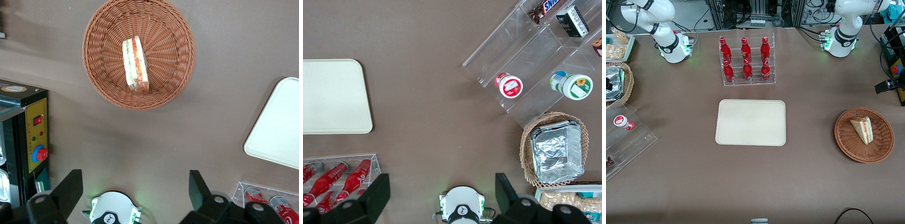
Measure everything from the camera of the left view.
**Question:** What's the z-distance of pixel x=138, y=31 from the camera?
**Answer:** 0.488 metres

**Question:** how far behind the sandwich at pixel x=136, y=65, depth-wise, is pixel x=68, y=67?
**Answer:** 0.119 metres

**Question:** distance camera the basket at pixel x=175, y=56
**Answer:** 0.501 metres

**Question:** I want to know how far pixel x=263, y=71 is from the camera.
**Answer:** 0.507 metres

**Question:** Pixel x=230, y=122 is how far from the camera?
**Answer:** 0.570 metres

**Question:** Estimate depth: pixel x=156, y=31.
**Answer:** 0.484 metres

